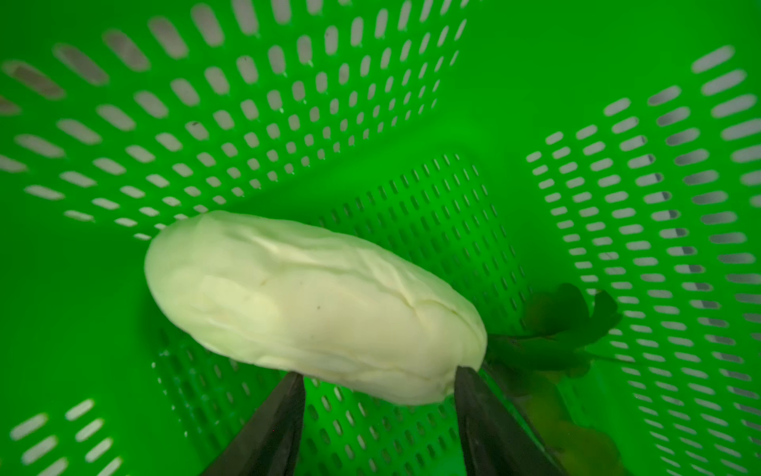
<question>How long is the white oblong vegetable, measured along its longest visible side? In m, please. Use a full sentence.</question>
<answer>Tip to tip, the white oblong vegetable measures about 0.124 m.</answer>
<question>Which is closest to the camera between the white oblong vegetable and the green basket? Use a full sentence.</question>
<answer>Weighing the white oblong vegetable against the green basket for camera distance, the nearer is the white oblong vegetable.</answer>
